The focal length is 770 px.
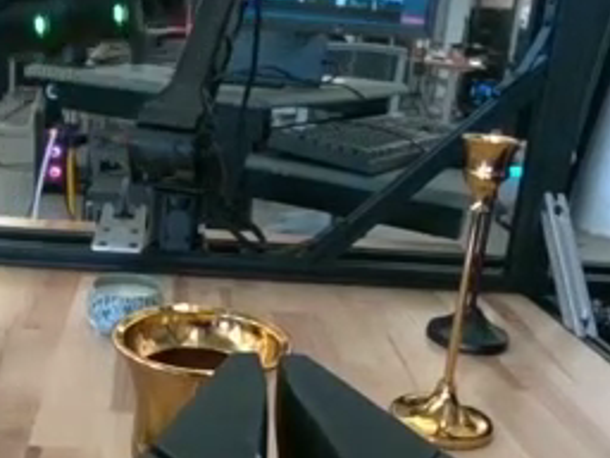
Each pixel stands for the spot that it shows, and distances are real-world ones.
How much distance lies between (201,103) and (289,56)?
433 millimetres

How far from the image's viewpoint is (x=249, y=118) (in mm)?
867

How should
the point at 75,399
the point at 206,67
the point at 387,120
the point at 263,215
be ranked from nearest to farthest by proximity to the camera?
the point at 75,399, the point at 206,67, the point at 263,215, the point at 387,120

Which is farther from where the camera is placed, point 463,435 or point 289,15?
point 289,15

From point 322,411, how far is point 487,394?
453mm

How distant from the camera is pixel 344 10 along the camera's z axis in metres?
1.075

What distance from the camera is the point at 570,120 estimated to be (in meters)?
0.716

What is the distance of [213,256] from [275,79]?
1.389 feet

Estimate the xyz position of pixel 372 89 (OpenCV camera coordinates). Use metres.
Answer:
(0.093, -0.202, 1.147)

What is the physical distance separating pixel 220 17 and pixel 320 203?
276mm

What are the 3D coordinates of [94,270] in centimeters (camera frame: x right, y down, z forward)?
(-17.7, 3.5, 62.8)

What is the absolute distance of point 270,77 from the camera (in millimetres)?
1029

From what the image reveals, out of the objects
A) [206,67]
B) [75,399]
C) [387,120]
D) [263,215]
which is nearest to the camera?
[75,399]

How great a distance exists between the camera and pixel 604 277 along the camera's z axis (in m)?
0.729

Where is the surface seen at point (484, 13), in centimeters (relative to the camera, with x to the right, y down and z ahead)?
(72.2, -88.4, 330.9)

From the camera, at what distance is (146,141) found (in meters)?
0.652

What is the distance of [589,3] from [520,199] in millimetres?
174

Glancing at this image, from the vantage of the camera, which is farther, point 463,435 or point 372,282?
point 372,282

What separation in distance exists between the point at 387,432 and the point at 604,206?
2.675m

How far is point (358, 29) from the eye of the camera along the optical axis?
110.9 cm

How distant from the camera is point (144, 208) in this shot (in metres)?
0.694

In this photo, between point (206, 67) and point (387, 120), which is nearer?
point (206, 67)

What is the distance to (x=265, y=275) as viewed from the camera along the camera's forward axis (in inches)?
26.41
